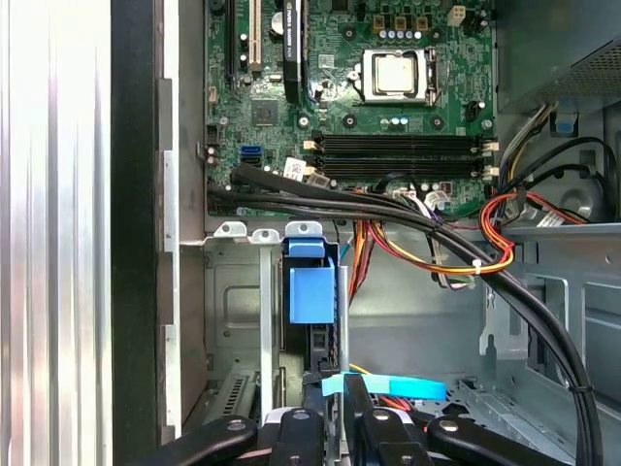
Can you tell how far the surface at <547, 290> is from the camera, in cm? I'd say 33.0 cm.
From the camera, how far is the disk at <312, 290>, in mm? I'd estimate 180 mm.
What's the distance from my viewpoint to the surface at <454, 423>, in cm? Around 11.0 cm.
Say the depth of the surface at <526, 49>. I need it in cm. Somewhere near 29.8 cm.
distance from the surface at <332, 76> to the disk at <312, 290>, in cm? Roughly 21.8 cm in a straight line.
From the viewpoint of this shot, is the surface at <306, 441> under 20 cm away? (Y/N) Y
